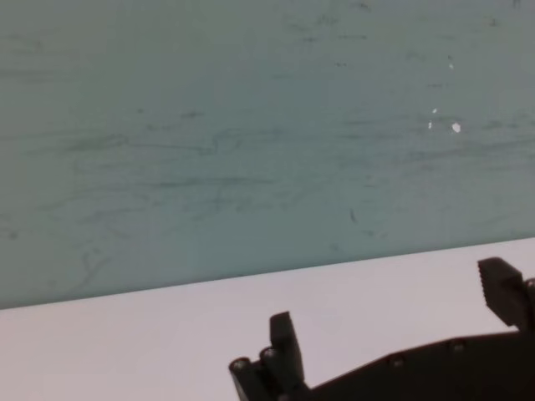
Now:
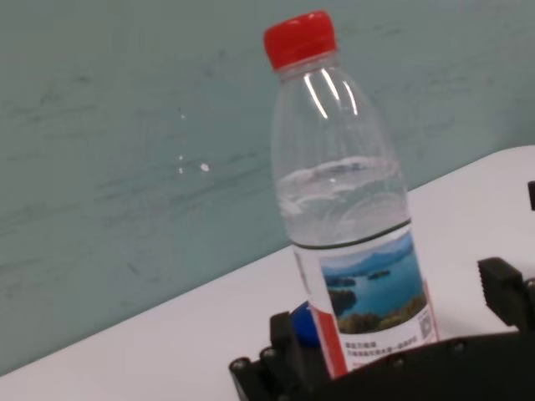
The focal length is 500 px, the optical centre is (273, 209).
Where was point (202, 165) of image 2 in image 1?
[454, 125]
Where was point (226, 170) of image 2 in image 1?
[479, 137]
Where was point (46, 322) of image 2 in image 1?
[262, 245]
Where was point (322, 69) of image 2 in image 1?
out of view
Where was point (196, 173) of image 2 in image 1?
[445, 132]
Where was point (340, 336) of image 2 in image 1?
out of view
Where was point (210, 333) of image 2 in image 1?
[432, 307]
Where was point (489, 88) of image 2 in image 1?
out of view
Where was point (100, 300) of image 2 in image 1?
[315, 238]
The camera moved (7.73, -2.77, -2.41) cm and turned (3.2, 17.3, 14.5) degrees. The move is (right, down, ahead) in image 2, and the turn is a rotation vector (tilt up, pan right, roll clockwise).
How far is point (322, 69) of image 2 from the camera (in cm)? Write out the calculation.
Same point in image 1: out of view, so can't triangulate
Estimated depth ~ 22.6 cm
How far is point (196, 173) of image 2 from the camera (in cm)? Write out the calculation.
Same point in image 1: (445, 132)
Lens distortion: small
Without the rotation = (445, 132) rotated by (-3.2, -17.3, -14.5) degrees = (269, 144)
Shift in x = 269 - 196 = 73 px
Pixels from centre = 269 - 273 = -4 px
Depth = (focal length * move right - pixels from centre * move ahead) / shift = (500 * 7.73 - (-4) * (-2.41)) / 73 = (3865 - 9.64) / 73 = 3855.36 / 73 = 52.8 cm
